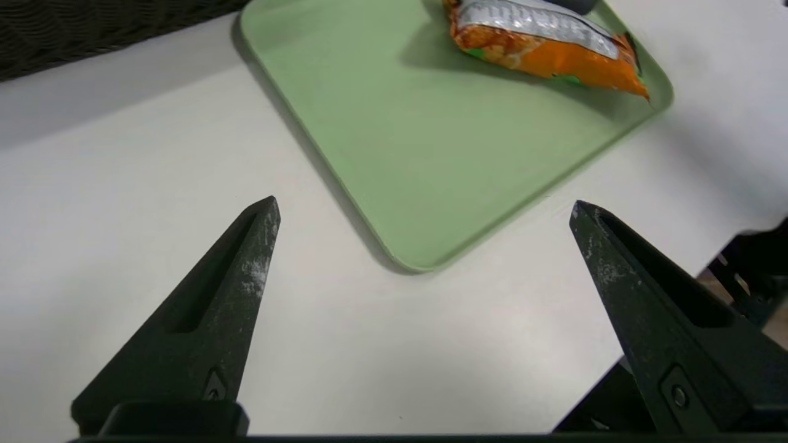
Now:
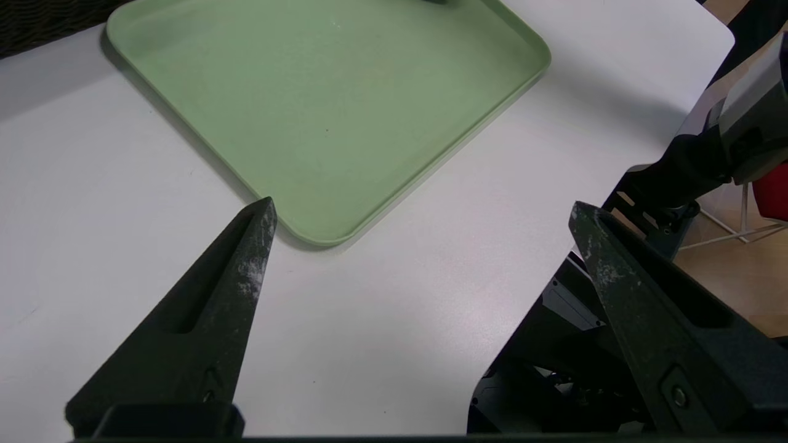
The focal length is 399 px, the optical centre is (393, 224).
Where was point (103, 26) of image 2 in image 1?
[237, 14]
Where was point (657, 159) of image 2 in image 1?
[772, 227]
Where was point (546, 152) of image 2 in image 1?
[652, 203]
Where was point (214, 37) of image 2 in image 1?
[336, 37]
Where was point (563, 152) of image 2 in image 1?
[669, 206]
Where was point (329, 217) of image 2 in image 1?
[424, 242]
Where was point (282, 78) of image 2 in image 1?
[396, 88]
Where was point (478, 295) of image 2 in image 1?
[559, 346]
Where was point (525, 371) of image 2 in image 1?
[580, 421]
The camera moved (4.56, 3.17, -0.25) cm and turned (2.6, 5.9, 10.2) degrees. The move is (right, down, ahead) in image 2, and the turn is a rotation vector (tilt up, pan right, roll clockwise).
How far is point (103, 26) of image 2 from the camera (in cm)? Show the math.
Same point in image 1: (237, 14)
Lens distortion: small
Without the rotation = (237, 14) rotated by (-2.6, -5.9, -10.2) degrees = (157, 62)
Disparity in x = 157 - 103 = 54 px
Pixels from centre = 157 - 393 = -236 px
Depth = (focal length * move right - pixels from centre * move ahead) / disparity = (399 * 4.56 - (-236) * (-0.25)) / 54 = (1819.44 - 59) / 54 = 1760.44 / 54 = 32.6 cm
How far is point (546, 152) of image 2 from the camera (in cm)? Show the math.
Same point in image 1: (652, 203)
Lens distortion: small
Without the rotation = (652, 203) rotated by (-2.6, -5.9, -10.2) degrees = (591, 182)
Disparity in x = 591 - 546 = 45 px
Pixels from centre = 591 - 393 = 198 px
Depth = (focal length * move right - pixels from centre * move ahead) / disparity = (399 * 4.56 - 198 * (-0.25)) / 45 = (1819.44 - (-49.5)) / 45 = 1868.94 / 45 = 41.5 cm
